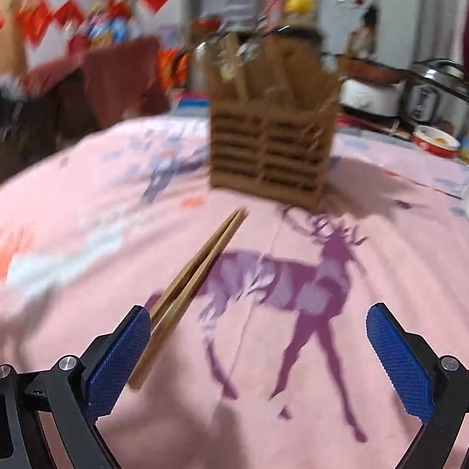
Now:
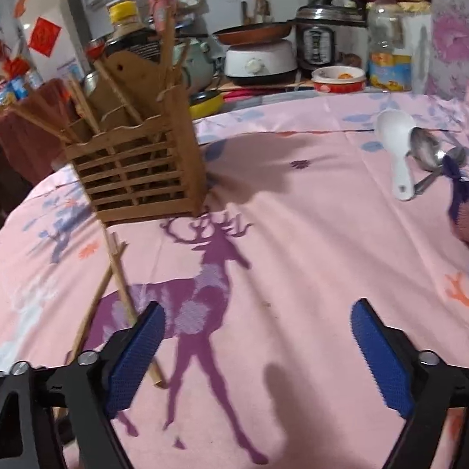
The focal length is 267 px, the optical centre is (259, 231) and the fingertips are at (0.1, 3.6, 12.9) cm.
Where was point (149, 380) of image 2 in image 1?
[260, 346]
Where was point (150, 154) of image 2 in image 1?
[293, 141]
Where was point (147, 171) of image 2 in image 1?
[284, 155]
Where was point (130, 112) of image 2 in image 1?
[287, 95]
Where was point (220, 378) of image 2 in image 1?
[336, 358]
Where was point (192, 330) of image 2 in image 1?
[312, 311]
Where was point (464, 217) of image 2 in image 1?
out of view
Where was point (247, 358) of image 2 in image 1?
[362, 346]
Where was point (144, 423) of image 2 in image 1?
[249, 387]
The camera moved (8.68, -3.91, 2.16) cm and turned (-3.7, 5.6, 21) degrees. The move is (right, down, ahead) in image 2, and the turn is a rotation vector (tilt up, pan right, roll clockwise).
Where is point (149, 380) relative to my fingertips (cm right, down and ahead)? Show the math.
Same point in image 1: (260, 346)
Lens distortion: too large to triangulate
Estimated depth: about 15.3 cm
Right of the camera: about -7.6 cm
Down from the camera: about 10.3 cm
From the fingertips = (right, down, depth) - fingertips = (-7.6, 10.3, 15.3) - (0.1, 3.6, 12.9) = (-7.7, 6.7, 2.4) cm
Would closing now pinch that exact spot? no
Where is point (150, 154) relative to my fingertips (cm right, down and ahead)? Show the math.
Same point in image 1: (293, 141)
Lens distortion: too large to triangulate
Estimated depth: about 24.6 cm
Right of the camera: about -11.0 cm
Down from the camera: about -7.8 cm
From the fingertips = (right, down, depth) - fingertips = (-11.0, -7.8, 24.6) - (0.1, 3.6, 12.9) = (-11.1, -11.4, 11.7) cm
Would closing now pinch that exact spot? no
